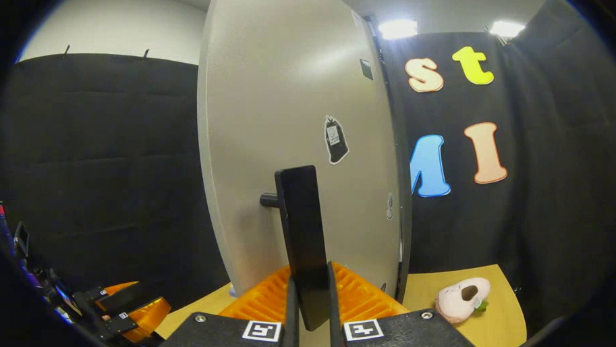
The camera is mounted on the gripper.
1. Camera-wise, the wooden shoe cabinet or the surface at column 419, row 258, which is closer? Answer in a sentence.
I can't answer that: there isn't a wooden shoe cabinet in the photo.
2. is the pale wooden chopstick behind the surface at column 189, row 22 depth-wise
I'd need a view that shows the pale wooden chopstick, and this one doesn't.
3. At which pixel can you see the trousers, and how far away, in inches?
I can't find the trousers in this picture.
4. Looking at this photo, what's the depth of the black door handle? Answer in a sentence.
In this image, the depth of the black door handle is roughly 5.0 inches.
